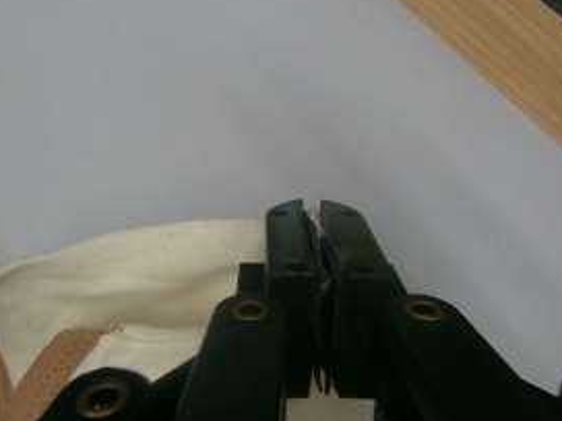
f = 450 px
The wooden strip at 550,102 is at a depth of 264 mm.
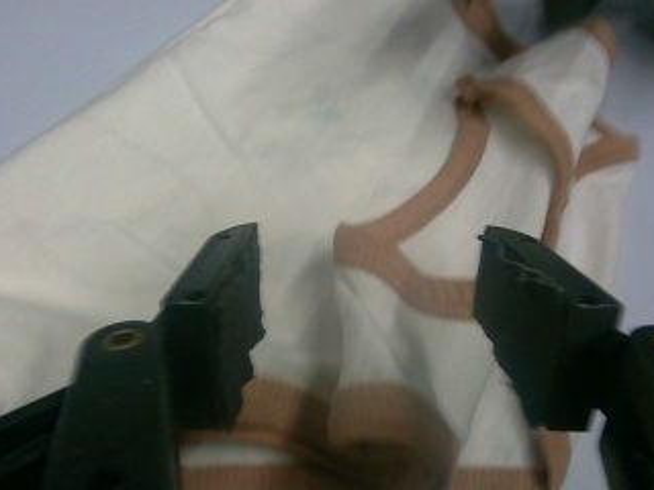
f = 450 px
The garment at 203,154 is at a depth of 171 mm.
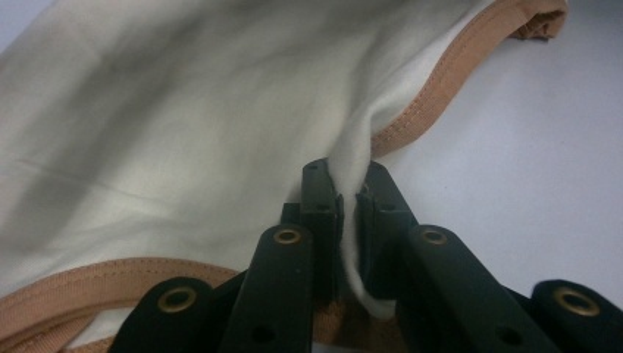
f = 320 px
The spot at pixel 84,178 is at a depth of 125 mm.
